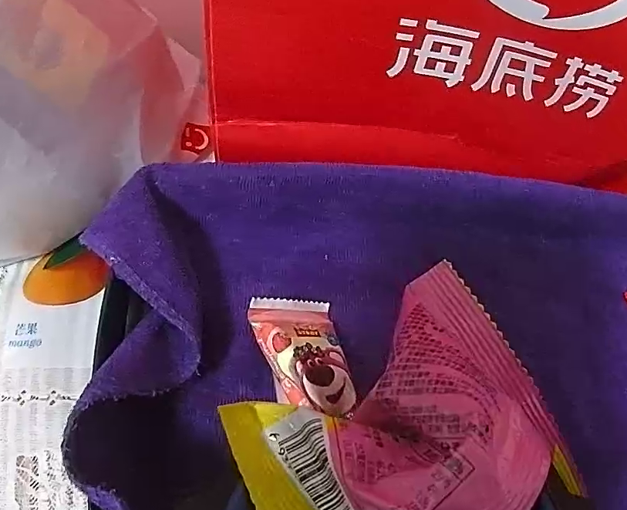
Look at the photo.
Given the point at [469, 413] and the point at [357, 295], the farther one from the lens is the point at [357, 295].
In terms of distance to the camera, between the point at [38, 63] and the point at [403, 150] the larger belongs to the point at [403, 150].
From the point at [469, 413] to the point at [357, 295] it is 105 mm.
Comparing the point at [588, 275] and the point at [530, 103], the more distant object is the point at [588, 275].
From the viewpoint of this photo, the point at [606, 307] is 205 mm away.
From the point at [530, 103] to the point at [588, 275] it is 98 mm.
